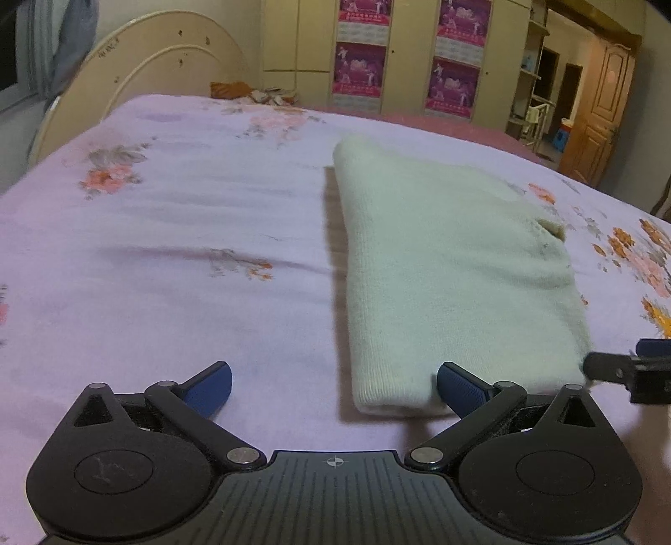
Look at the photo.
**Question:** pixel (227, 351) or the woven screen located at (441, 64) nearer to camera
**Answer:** I'd need a view that shows the woven screen, and this one doesn't.

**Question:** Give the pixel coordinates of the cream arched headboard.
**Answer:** (167, 71)

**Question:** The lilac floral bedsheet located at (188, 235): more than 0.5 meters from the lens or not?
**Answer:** No.

